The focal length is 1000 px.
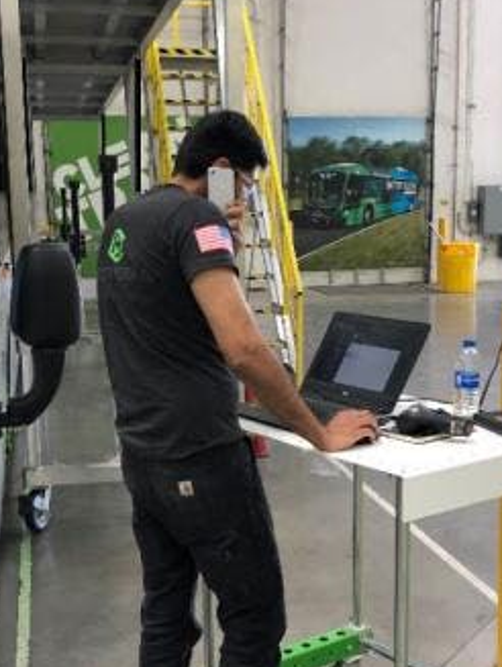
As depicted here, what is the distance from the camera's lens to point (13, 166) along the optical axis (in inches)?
168

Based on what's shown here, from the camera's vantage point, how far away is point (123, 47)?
7403mm

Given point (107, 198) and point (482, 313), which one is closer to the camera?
point (107, 198)

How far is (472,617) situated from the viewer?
4128mm

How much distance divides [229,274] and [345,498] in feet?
12.4

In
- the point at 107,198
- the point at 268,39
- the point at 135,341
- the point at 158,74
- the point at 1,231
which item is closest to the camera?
the point at 135,341

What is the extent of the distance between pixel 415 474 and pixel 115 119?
45.8 feet

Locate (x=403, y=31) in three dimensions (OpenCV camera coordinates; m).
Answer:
(2.59, -5.10, 17.54)

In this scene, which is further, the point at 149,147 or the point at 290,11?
the point at 290,11

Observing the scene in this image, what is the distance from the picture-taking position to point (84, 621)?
13.7ft

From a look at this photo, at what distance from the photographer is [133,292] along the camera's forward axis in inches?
98.6

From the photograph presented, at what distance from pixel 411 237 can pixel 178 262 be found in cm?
1596

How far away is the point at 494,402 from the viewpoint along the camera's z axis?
8.10 meters

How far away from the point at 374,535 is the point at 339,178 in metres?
12.9

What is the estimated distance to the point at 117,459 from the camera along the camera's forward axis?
6.79 meters

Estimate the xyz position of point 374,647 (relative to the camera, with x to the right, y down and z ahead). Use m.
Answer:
(0.44, 1.11, 3.46)

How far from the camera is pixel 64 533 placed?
533cm

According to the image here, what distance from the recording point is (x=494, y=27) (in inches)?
705

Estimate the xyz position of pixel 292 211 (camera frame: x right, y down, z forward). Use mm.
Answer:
(727, -2104, 17631)

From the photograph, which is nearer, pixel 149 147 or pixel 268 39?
pixel 149 147

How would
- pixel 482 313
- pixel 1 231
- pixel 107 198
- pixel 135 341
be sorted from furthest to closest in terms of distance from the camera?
pixel 482 313 > pixel 107 198 > pixel 1 231 > pixel 135 341

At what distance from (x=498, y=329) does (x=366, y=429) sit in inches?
417

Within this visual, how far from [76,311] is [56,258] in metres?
0.17
